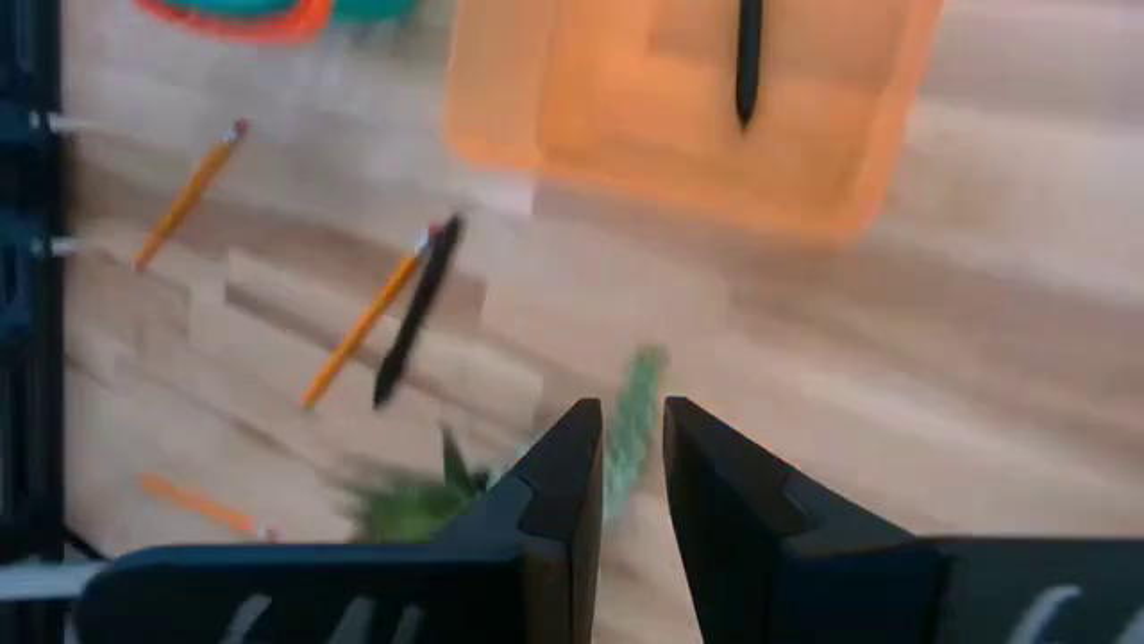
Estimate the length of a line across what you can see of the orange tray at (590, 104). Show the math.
Actual size: about 23.3 cm
Edge pixels: (447, 120), (903, 120)
Apparent size = 903 - 447 = 456 px
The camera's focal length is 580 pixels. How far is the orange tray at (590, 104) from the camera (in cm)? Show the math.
Depth = focal length * actual size / apparent size = 580 * 23.3 / 456 = 29.6 cm
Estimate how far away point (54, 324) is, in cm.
54.0
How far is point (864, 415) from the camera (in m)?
0.28
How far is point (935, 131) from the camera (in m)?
0.25
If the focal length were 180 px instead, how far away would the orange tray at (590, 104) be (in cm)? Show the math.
Depth = focal length * actual size / apparent size = 180 * 23.3 / 456 = 9.2 cm
